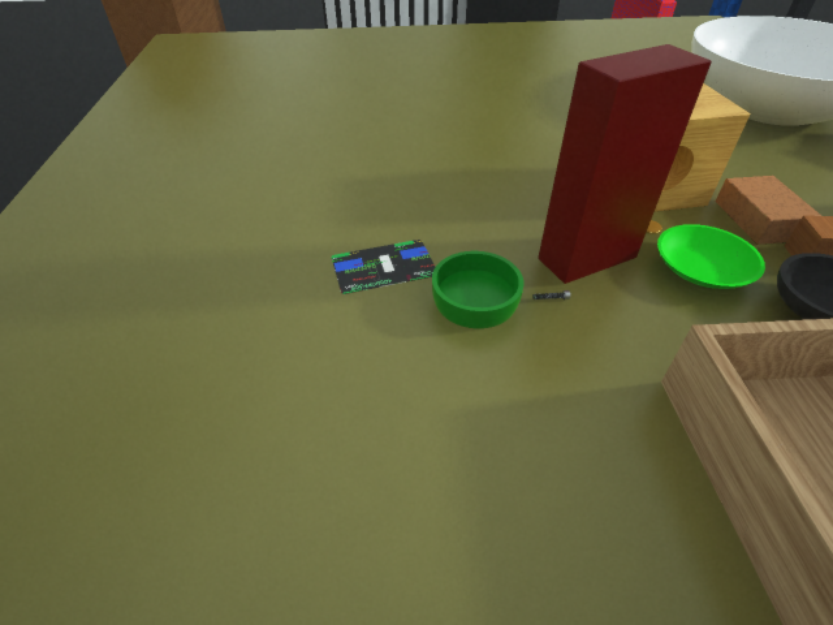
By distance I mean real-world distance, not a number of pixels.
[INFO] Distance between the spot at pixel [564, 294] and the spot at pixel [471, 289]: 7.5 cm
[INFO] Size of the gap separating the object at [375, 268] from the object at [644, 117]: 9.2 cm
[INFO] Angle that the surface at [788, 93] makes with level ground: 70°
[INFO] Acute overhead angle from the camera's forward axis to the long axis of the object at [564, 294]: 86°
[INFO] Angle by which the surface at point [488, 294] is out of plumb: 90°
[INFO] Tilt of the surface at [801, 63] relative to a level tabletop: 45°
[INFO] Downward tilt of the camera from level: 45°
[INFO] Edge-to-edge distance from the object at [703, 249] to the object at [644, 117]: 1.3 cm
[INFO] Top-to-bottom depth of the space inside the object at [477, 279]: 1.7 cm
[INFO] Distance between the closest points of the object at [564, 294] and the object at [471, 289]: 1.1 cm
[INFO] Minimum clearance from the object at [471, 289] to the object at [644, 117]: 4.1 cm
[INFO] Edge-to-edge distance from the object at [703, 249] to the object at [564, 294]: 8.9 cm
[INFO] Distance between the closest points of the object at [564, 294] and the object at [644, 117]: 1.3 cm
